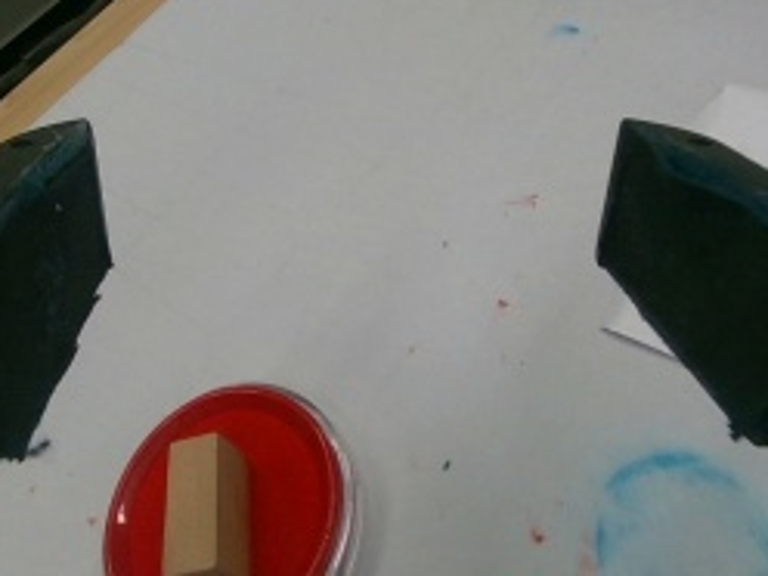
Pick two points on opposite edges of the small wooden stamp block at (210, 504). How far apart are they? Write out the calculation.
Physical size ≈ 2.3 cm
Edge pixels: (165, 504), (246, 504)
Size in the image = 246 − 165 = 81 px
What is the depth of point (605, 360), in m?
0.199
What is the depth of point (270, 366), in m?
0.240
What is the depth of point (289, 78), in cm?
34.6
